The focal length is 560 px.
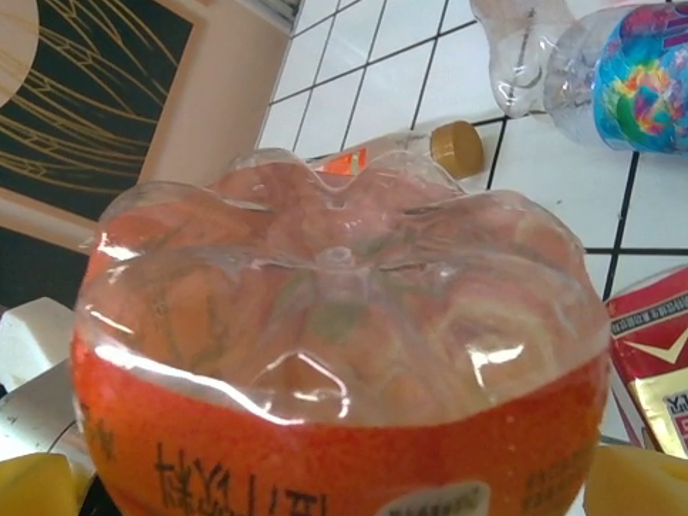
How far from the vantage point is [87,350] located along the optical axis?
2.41 inches

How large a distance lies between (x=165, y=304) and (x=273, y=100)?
0.722 meters

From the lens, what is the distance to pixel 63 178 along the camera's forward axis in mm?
674

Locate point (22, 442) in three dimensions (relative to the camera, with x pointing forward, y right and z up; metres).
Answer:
(0.103, -0.062, -0.035)

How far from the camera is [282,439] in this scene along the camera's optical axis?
0.054 meters

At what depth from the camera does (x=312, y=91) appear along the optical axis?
2.182 feet

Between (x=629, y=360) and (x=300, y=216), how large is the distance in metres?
0.192

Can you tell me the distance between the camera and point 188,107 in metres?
0.768

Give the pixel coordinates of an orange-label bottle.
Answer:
(339,395)

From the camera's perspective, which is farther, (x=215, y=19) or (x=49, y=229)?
(x=215, y=19)

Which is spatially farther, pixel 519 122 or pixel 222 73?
pixel 222 73

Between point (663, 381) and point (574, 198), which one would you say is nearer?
point (663, 381)

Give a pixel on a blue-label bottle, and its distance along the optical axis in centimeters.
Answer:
[671,76], 24.9 centimeters

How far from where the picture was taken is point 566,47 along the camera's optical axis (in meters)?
0.301

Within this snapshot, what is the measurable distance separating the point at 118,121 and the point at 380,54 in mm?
357

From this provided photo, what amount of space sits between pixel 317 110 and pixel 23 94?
351 mm

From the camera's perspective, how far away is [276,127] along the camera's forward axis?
71.1 cm

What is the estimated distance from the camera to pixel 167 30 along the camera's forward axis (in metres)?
0.753

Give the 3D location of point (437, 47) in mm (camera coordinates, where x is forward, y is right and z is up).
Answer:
(505, 82, 186)
